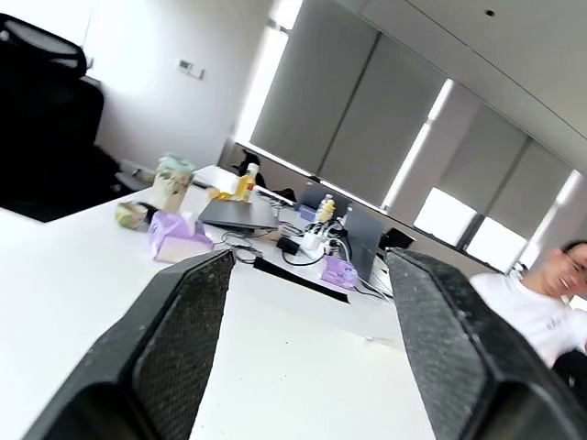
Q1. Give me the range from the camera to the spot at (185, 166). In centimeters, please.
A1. 73.1cm.

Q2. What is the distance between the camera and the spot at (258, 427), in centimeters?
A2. 30.6cm.

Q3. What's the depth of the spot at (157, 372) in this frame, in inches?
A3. 2.2in.

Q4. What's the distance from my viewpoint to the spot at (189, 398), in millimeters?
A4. 69mm.

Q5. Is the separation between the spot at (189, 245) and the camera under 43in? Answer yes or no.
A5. Yes.

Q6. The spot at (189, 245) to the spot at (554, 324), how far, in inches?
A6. 49.3in.

